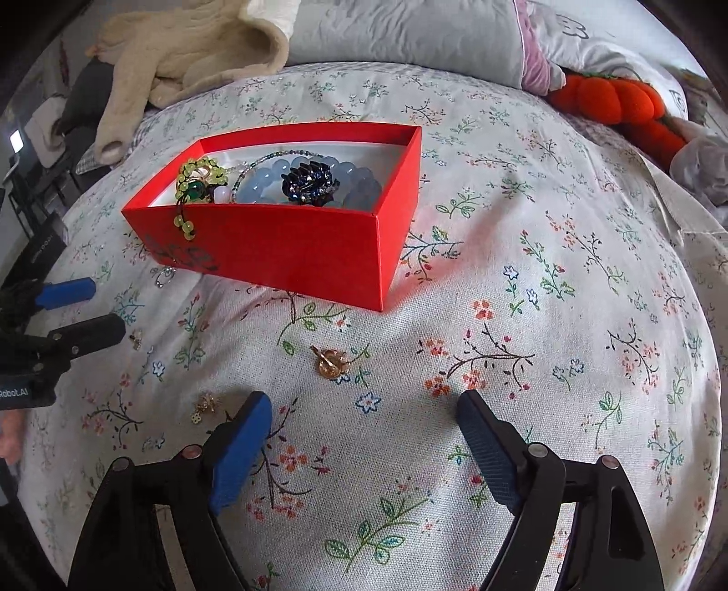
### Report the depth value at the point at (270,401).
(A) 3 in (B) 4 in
B

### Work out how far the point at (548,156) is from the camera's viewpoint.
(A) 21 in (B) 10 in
B

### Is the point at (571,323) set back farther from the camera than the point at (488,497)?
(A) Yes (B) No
A

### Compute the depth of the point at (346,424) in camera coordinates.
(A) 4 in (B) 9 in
A

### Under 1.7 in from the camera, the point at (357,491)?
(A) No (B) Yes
A

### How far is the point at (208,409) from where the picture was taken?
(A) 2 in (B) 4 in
B

